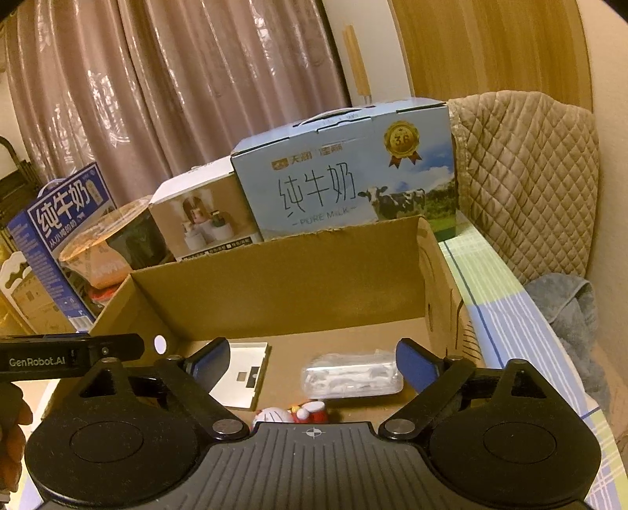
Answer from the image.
The picture puts point [190, 94] at a depth of 1045 millimetres.
The distance between the lens and point [447, 328] is 176 millimetres.
The estimated distance from point [429, 153] to point [227, 87] is 1109 millimetres.
Between point [227, 87] and point [296, 229], the object deeper in the scene is point [227, 87].
The camera is separated from point [235, 161] by 309 millimetres.
Point [367, 165] appears at a camera distance of 327 millimetres.
The distance between the camera and point [429, 153] comes out to 323 millimetres.
